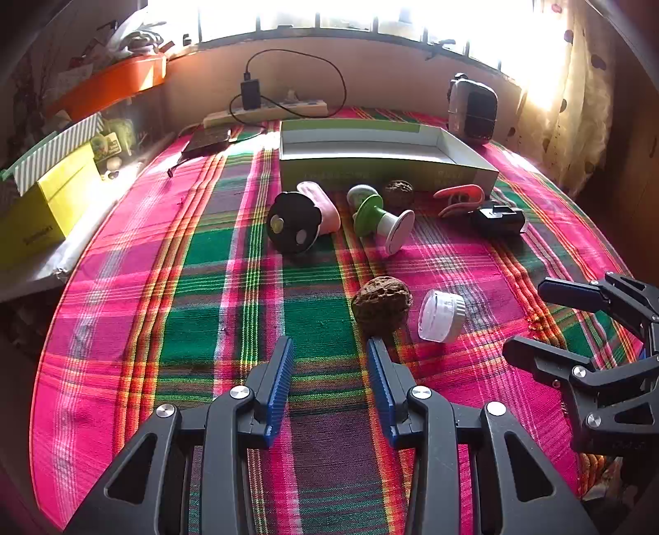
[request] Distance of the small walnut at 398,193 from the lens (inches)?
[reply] 7.7
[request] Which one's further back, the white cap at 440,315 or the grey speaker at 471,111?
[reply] grey speaker
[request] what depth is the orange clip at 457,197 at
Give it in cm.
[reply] 19.9
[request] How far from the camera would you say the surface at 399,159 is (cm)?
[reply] 20.8
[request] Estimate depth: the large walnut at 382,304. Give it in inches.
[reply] 4.7
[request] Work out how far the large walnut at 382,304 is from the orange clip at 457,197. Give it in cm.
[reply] 14.7
